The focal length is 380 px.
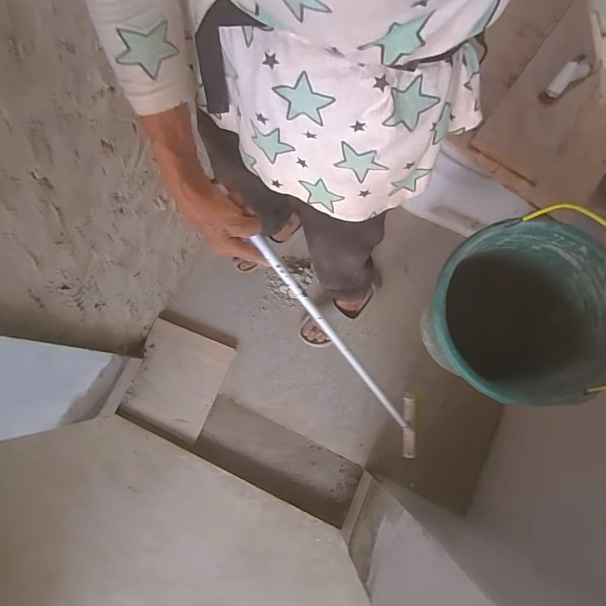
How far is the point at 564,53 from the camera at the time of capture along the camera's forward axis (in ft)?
2.710

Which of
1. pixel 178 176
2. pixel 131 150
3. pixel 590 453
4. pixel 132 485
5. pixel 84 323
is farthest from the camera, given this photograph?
pixel 132 485

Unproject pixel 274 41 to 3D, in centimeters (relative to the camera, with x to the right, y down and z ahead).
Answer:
(-2.5, -22.4, 32.5)

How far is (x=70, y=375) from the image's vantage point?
737 millimetres

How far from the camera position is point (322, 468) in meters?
1.081

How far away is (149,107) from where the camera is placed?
37.8 cm

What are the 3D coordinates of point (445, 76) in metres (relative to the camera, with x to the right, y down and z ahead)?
(0.131, -0.207, 0.347)

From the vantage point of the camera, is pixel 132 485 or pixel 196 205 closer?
pixel 196 205

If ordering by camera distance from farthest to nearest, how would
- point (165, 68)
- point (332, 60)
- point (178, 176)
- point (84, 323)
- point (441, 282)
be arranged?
1. point (84, 323)
2. point (441, 282)
3. point (178, 176)
4. point (165, 68)
5. point (332, 60)

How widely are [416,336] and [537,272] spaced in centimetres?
45.5

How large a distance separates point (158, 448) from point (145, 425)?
7.3 cm

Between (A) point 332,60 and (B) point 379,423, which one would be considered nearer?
(A) point 332,60

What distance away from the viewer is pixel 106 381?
0.900m

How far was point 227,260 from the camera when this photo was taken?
1146 mm

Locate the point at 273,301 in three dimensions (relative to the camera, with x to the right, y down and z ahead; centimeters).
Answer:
(-8.9, -0.6, 114.9)

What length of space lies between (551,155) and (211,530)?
1.170 m

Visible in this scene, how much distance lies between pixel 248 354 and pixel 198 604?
0.636 m

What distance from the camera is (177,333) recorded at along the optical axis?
111.5 cm

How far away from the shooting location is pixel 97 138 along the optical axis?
56.3cm

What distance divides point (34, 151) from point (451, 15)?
486mm

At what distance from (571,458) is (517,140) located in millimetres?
748

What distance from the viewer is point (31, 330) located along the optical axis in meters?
0.608
